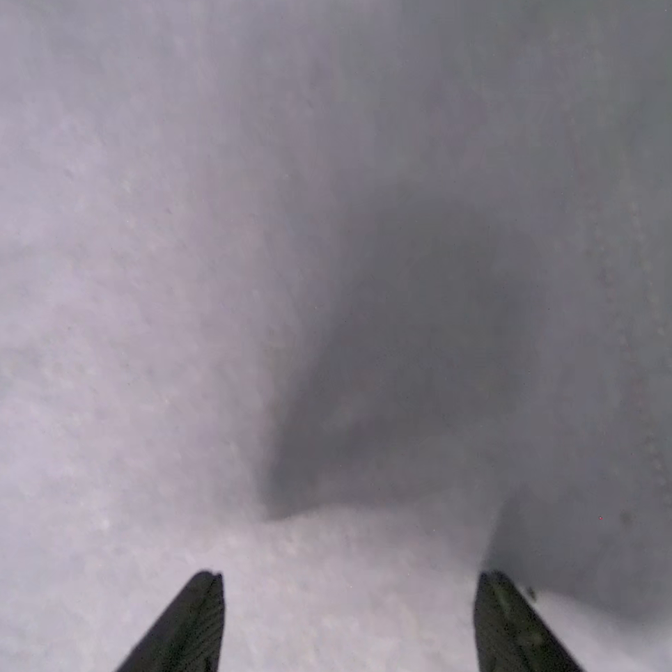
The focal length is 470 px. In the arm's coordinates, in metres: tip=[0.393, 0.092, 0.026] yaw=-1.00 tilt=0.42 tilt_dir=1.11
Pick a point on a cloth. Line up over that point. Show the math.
Cloth: pixel (214, 241)
Where the gripper would land: (359, 554)
Error right in the image ≈ -0.033 m
Error up in the image ≈ 0.067 m
Image right, in the arm's axes = (cos(yaw), sin(yaw)) = (cos(-1.00), sin(-1.00)) = (0.540, -0.841)
Image up, in the arm's axes = (-sin(yaw), cos(yaw)) = (0.841, 0.540)
Move = error right * image right + error up * image up = -0.033 * (0.540, -0.841) + 0.067 * (0.841, 0.540) = (0.039, 0.064) m
Goal = tip + move = (0.393, 0.092) + (0.039, 0.064) = (0.432, 0.156) m
Length of the move = sqrt(0.039^2 + 0.064^2) = 0.075 m
Already lined up (within 0.02 m)? 0.075 >= 0.02, so no
